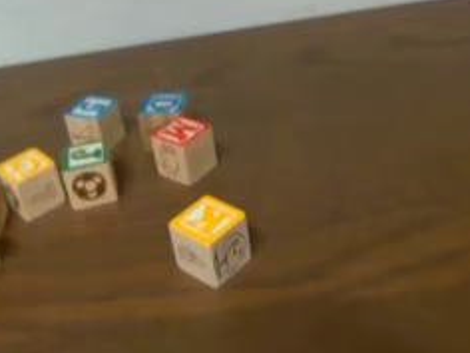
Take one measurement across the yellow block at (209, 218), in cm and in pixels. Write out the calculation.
Actual span ≈ 2.8 cm
Opposite edges: (188, 236), (228, 203)
Span in pixels = √((228 − 188)² + (236 − 203)²) = 52 px
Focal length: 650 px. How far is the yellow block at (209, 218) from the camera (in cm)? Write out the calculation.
Distance = focal length × actual span ÷ span in pixels = 650 × 2.8 ÷ 52 = 35.0 cm
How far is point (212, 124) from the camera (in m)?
0.480
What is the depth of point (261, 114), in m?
0.480
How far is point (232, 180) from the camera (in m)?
0.417
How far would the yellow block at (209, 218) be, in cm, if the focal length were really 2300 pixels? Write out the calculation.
Distance = focal length × actual span ÷ span in pixels = 2300 × 2.8 ÷ 52 = 123.8 cm
